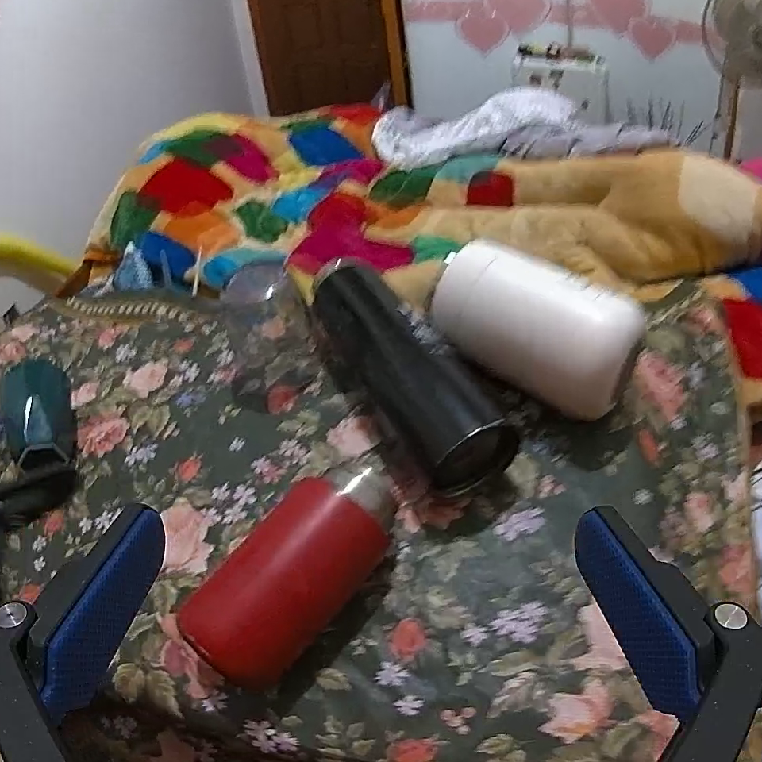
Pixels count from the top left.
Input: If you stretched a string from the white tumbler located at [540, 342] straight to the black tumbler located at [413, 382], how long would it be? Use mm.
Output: 80 mm
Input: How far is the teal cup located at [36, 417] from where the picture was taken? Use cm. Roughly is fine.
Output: It's about 32 cm away.
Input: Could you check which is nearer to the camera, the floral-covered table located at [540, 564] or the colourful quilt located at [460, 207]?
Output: Should be the floral-covered table.
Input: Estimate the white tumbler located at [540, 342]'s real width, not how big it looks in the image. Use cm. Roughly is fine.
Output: Somewhere near 8 cm.
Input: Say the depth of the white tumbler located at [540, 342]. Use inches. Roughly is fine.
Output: It's about 11 in away.
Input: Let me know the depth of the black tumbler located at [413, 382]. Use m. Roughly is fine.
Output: Roughly 0.28 m.
